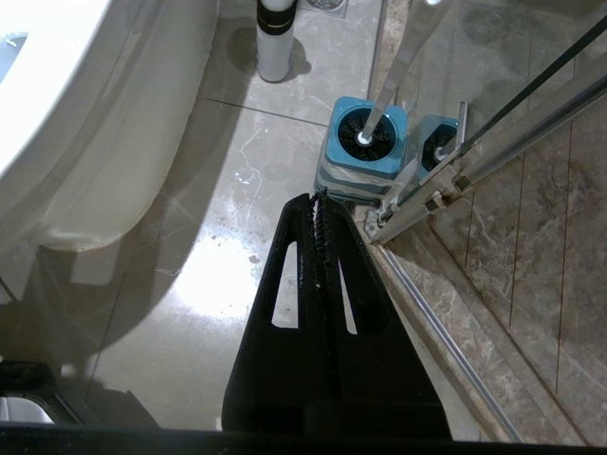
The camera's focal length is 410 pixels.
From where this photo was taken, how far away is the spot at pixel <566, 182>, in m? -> 0.70
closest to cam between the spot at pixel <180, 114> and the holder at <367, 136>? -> holder at <367, 136>
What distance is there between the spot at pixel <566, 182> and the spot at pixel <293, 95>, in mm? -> 472
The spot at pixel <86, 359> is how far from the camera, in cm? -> 57
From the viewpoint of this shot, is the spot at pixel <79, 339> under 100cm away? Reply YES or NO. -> YES
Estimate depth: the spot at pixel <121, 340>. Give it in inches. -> 23
